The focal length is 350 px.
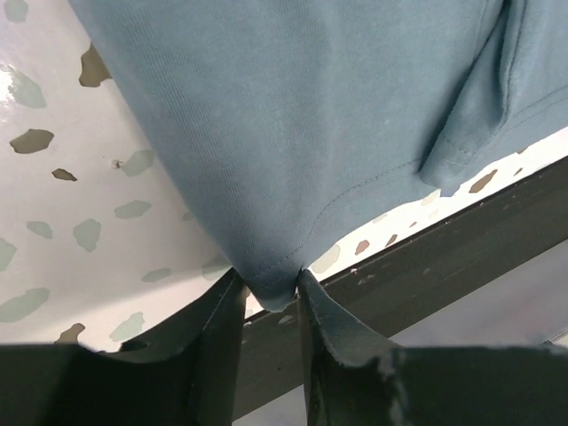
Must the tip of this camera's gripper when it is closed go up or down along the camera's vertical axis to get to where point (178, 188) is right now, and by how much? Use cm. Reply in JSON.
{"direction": "up", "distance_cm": 3.3}

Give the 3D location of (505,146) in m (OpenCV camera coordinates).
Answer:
(0.106, -0.034, 0.169)

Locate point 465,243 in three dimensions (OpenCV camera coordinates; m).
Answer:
(0.119, 0.019, 0.232)

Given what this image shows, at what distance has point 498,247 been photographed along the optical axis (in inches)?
10.12

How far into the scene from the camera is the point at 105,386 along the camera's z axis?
0.04 metres

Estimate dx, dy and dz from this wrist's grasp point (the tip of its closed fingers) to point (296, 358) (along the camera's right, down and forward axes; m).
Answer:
(0.013, 0.074, 0.089)

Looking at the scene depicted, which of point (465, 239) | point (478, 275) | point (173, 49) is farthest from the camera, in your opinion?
point (478, 275)

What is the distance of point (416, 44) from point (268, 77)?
0.173 feet

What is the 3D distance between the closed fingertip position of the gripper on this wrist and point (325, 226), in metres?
0.03

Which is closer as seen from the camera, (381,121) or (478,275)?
(381,121)

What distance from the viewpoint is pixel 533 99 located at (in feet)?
0.51

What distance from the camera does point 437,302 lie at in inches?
10.76

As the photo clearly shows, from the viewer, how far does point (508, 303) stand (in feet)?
1.19

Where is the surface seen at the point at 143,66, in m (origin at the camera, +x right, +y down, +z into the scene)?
(-0.036, -0.037, 0.085)

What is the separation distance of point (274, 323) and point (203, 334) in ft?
0.42

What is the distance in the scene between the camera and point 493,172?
0.644 ft

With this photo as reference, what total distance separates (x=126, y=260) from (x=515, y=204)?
0.23 meters

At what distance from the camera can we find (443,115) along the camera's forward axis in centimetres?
13.9

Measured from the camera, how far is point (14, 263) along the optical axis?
112 millimetres

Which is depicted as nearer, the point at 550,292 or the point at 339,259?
the point at 339,259

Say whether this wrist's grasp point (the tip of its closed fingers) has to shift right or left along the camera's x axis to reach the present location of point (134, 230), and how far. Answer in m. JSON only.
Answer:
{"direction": "left", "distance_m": 0.047}

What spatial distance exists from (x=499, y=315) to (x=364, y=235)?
0.944 feet

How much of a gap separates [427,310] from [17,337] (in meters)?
0.26

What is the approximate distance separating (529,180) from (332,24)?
0.19 m

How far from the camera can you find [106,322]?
14.7 cm

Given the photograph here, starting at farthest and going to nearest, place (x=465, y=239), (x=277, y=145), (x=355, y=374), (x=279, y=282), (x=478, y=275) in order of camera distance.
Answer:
1. (x=478, y=275)
2. (x=465, y=239)
3. (x=279, y=282)
4. (x=277, y=145)
5. (x=355, y=374)
